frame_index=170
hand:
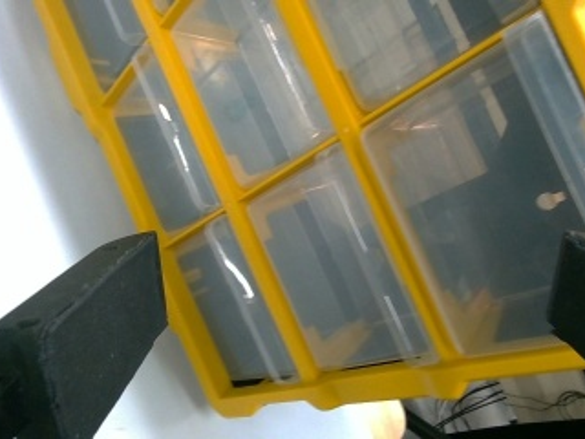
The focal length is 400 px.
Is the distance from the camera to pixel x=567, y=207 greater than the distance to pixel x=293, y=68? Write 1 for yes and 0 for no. 0
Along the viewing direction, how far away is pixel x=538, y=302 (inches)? 6.0 inches
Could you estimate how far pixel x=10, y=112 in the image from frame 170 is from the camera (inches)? 11.5 inches
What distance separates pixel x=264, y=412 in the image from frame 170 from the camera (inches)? 13.5 inches
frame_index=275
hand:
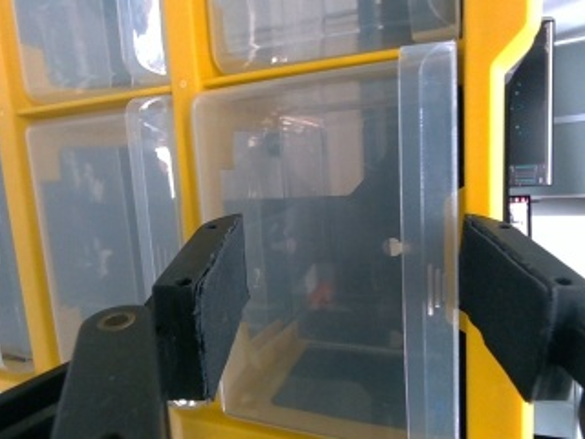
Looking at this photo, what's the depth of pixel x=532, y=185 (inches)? 53.5 inches
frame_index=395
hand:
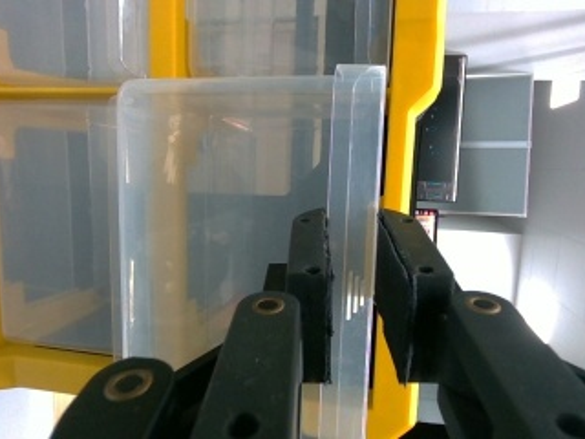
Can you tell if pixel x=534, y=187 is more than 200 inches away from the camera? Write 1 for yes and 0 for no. 0
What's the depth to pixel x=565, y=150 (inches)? 90.7 inches
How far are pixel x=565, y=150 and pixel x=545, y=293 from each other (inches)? 39.2 inches
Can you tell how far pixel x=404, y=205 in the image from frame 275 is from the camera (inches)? 4.0 inches
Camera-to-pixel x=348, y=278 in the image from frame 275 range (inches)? 4.3 inches
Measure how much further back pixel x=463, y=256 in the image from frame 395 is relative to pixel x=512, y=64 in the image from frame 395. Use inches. 53.2 inches
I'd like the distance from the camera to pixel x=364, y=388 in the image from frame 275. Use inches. 4.4 inches
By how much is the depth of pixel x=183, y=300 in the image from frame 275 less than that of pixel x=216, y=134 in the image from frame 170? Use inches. 6.9 inches
